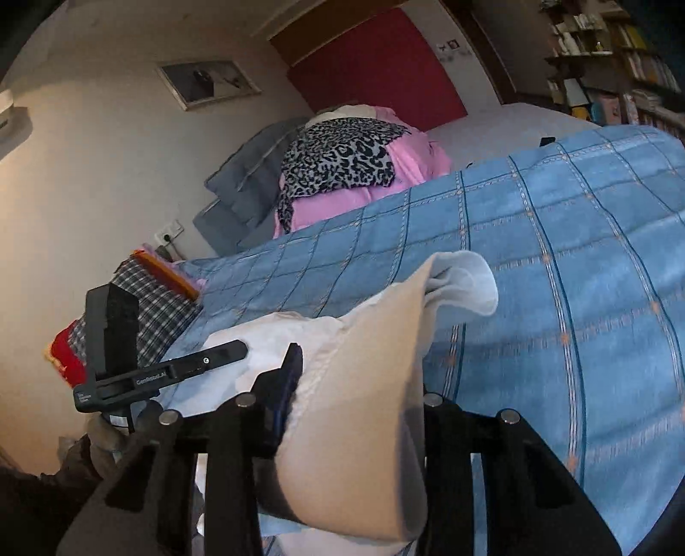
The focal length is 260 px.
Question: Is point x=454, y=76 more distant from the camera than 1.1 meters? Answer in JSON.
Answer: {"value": true}

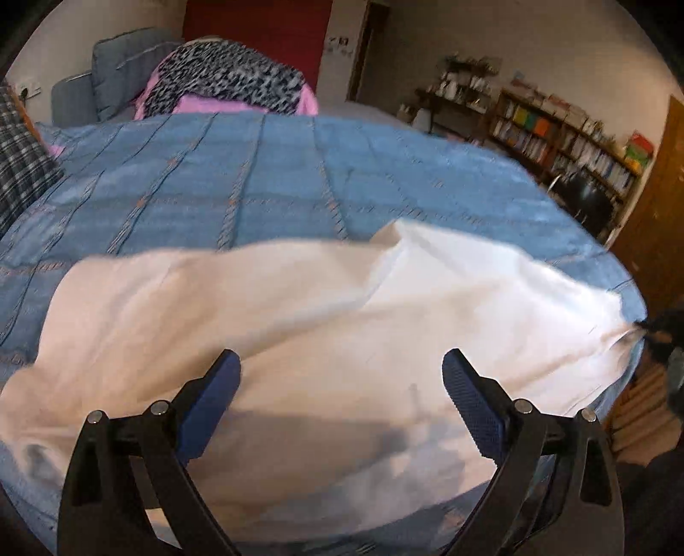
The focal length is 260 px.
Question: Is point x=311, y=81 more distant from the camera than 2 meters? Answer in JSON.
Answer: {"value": true}

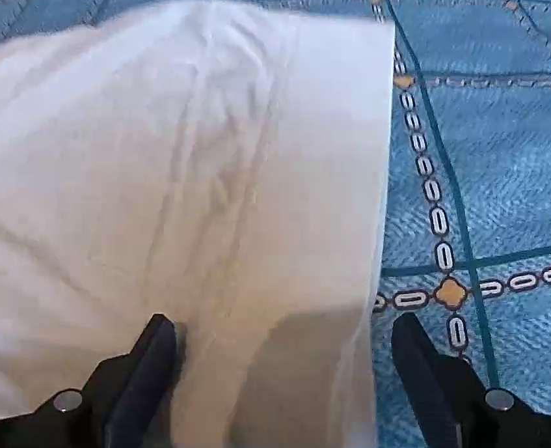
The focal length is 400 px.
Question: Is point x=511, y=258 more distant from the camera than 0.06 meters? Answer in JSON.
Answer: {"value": true}

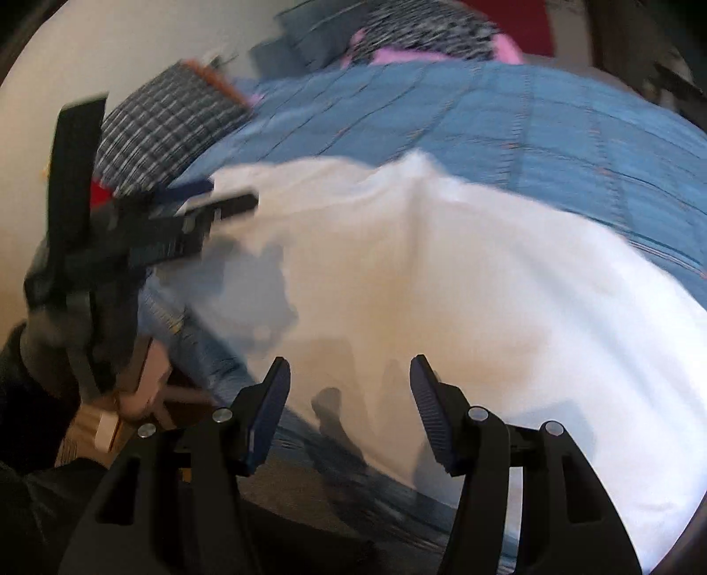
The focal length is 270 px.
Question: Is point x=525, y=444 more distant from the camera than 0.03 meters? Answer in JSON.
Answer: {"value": true}

